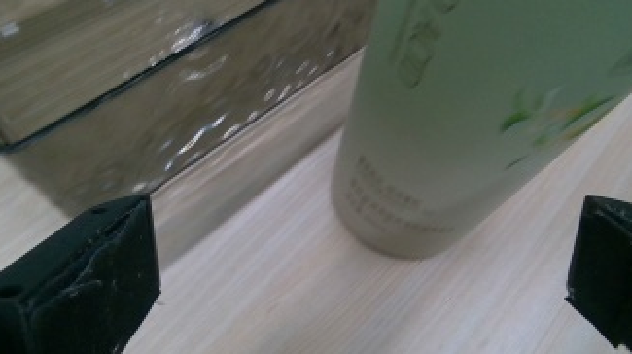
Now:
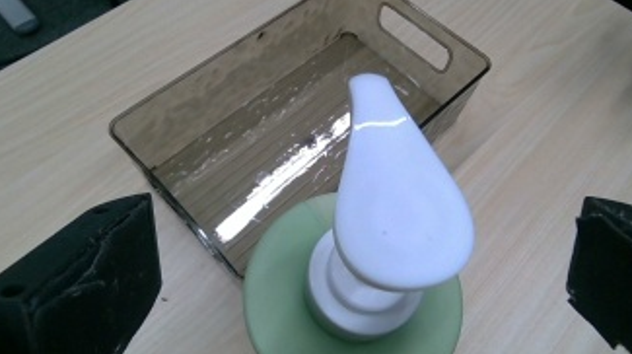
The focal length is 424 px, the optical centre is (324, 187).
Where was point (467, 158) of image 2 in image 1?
hidden
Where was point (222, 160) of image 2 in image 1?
[74, 42]
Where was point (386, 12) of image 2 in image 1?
out of view
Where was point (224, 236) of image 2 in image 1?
hidden
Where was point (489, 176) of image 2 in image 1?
hidden
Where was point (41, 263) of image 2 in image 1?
on the gripper
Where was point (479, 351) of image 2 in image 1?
[443, 316]
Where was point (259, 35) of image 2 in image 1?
out of view
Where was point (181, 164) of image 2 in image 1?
[10, 44]
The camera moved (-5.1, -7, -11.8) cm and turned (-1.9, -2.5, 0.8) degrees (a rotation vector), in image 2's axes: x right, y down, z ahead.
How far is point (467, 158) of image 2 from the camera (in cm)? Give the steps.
Match in image 1: hidden, so can't triangulate
Depth by eye ~ 39.1 cm
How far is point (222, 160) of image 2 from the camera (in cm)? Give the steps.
Match in image 1: (74, 42)
Lens distortion: small
With the camera's turn undone = (74, 42) rotated by (1.9, 2.5, -0.8) degrees = (94, 33)
Disparity in x = 94 - 222 = -128 px
Pixels from centre = 94 - 324 = -230 px
Depth = (focal length * move right - pixels from centre * move ahead) / disparity = (424 * (-5.1) - (-230) * (-11.8)) / (-128) = (-2162.4 - 2714) / (-128) = -4876.4 / (-128) = 38.1 cm
